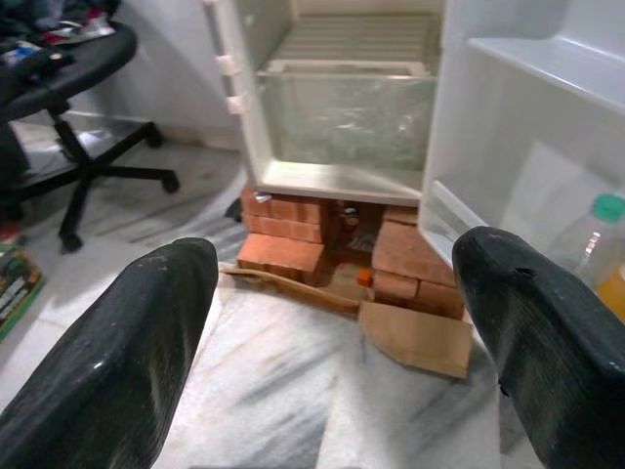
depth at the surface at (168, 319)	6.9 centimetres
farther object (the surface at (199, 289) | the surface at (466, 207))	the surface at (466, 207)
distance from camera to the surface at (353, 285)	92.8 centimetres
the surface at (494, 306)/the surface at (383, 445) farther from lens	the surface at (383, 445)
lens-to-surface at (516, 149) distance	49.7 centimetres
